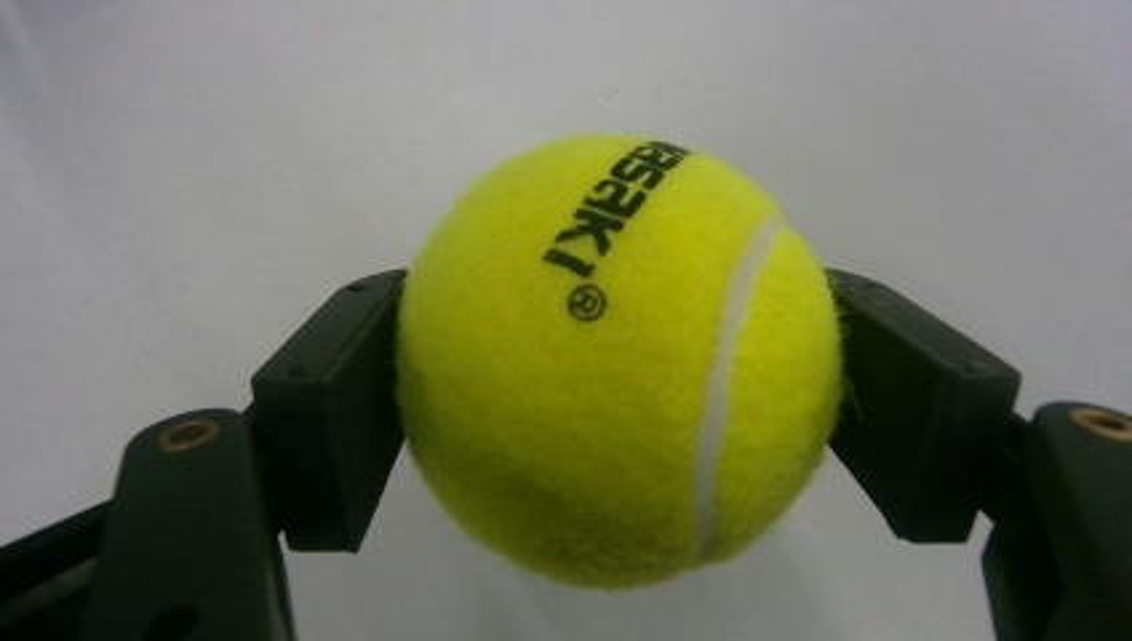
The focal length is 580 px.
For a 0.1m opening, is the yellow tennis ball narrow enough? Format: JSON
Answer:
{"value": true}
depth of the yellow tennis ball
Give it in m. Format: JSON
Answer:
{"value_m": 0.069}
